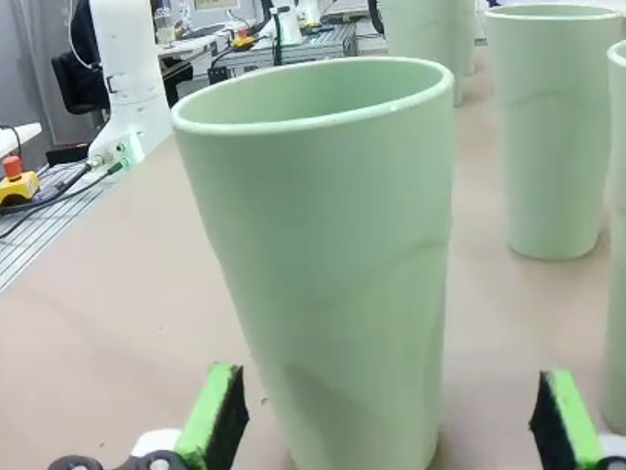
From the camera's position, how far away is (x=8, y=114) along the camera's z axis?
4044mm

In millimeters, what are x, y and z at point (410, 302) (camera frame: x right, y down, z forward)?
(30, 21, 166)

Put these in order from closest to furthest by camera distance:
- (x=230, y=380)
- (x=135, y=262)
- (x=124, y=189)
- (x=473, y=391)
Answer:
(x=230, y=380) < (x=473, y=391) < (x=135, y=262) < (x=124, y=189)

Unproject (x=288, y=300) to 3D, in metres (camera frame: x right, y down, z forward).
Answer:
(-0.007, 0.019, 0.160)

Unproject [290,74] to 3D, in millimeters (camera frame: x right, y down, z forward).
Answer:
(-9, -61, 204)

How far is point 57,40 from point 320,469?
5.460 m

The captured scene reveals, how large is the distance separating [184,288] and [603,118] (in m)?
0.307

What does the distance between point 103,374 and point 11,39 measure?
4.761 metres

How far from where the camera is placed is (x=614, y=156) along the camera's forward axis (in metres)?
0.176

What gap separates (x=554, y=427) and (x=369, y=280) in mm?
66

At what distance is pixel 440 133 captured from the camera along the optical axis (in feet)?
0.482

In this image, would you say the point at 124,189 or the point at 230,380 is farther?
the point at 124,189

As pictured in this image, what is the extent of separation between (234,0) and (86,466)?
3.459m

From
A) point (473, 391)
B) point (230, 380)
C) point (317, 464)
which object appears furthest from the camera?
point (473, 391)

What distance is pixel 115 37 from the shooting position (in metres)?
0.912

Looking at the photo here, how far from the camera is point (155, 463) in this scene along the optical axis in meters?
0.093

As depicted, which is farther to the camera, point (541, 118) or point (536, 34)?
point (541, 118)

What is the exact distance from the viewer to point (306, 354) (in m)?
0.172

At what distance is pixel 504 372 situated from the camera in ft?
0.867

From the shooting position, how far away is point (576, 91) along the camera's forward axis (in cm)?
27.8

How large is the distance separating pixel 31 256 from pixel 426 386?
32.05 inches

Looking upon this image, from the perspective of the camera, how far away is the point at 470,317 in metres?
0.309
